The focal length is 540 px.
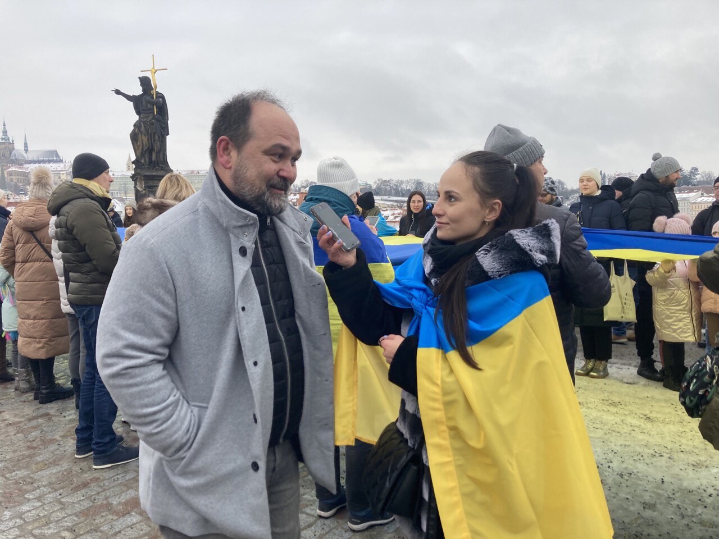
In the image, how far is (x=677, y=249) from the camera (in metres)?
4.49

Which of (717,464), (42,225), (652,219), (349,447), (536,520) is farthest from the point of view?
(652,219)

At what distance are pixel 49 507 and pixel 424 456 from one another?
3.16 meters

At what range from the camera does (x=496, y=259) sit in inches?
71.1

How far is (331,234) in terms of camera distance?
2.05m

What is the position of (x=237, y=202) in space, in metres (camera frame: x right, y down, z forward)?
(-0.43, -0.23, 1.89)

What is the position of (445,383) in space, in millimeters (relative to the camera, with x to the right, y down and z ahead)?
(277, 367, 1742)

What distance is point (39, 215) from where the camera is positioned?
218 inches

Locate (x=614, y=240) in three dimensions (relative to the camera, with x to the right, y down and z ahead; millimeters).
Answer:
(2306, -261, 4871)

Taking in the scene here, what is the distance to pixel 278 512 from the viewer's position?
2057 mm

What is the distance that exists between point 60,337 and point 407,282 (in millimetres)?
4870

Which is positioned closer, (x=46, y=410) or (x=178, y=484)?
(x=178, y=484)

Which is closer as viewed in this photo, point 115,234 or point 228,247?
point 228,247

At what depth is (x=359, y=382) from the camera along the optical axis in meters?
2.77

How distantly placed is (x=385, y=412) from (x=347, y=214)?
1223mm

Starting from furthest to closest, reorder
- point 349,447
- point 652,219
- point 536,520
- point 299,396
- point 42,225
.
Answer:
point 652,219
point 42,225
point 349,447
point 299,396
point 536,520

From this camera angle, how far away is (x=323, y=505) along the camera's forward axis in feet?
11.5

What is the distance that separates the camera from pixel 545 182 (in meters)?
4.99

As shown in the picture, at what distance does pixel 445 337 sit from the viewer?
1.79m

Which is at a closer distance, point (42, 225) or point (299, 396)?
point (299, 396)

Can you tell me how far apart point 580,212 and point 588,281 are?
4.82 meters

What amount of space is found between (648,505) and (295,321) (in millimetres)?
2879

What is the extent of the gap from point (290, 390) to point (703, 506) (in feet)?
10.0
